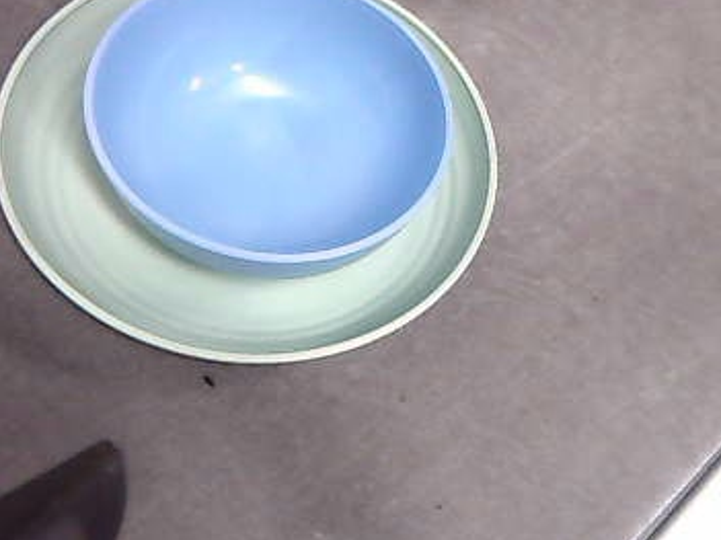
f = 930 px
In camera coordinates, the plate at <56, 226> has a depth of 37.4 cm.
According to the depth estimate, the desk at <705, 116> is 46.7 cm from the camera.
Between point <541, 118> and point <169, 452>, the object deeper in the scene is point <541, 118>.
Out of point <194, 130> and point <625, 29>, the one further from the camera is point <625, 29>.
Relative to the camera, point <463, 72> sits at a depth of 42.8 cm.
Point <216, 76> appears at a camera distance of 41.4 cm.
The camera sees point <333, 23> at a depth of 41.2 cm.
